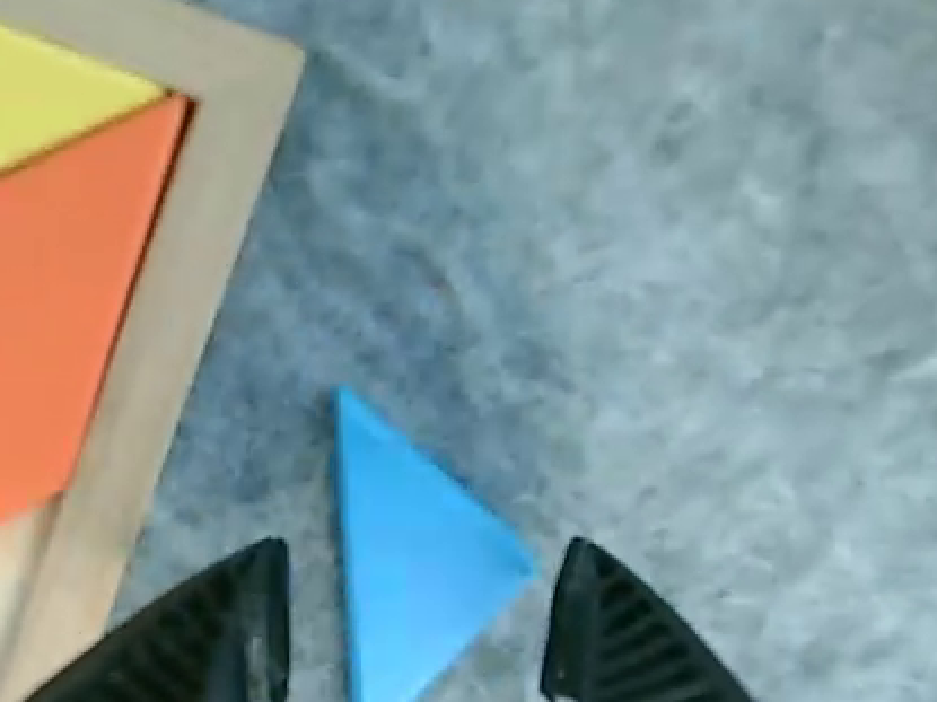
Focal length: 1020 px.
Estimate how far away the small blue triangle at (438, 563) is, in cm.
13.4
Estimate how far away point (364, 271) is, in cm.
13.0
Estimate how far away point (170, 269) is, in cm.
11.9
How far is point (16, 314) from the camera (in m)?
0.12
